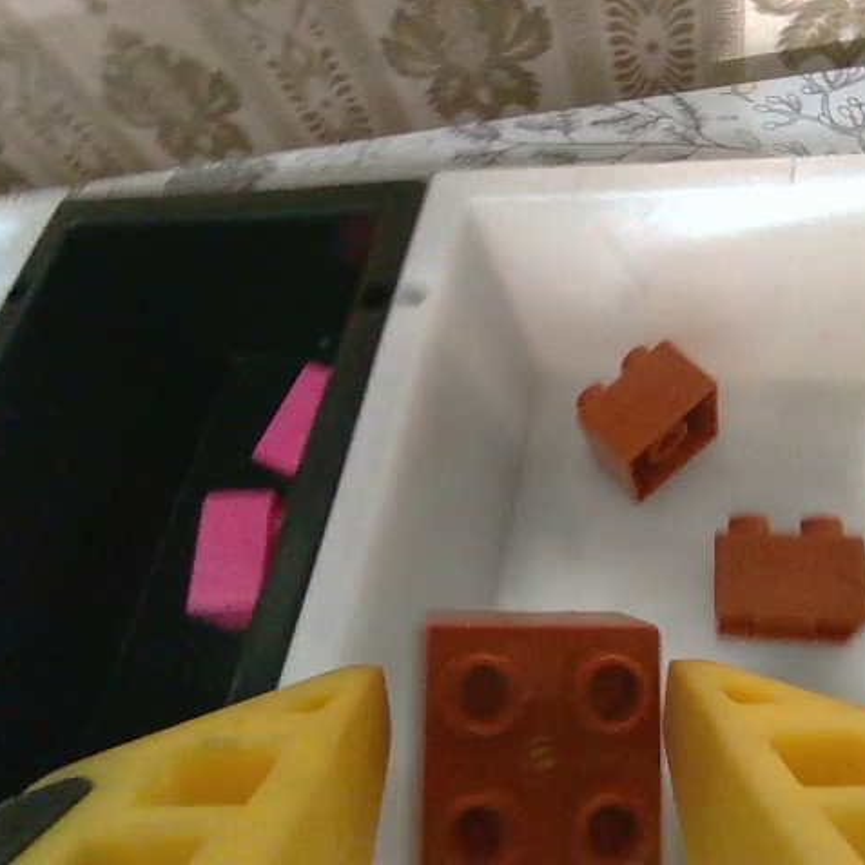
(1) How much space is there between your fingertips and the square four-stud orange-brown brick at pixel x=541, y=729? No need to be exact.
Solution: 1 centimetre
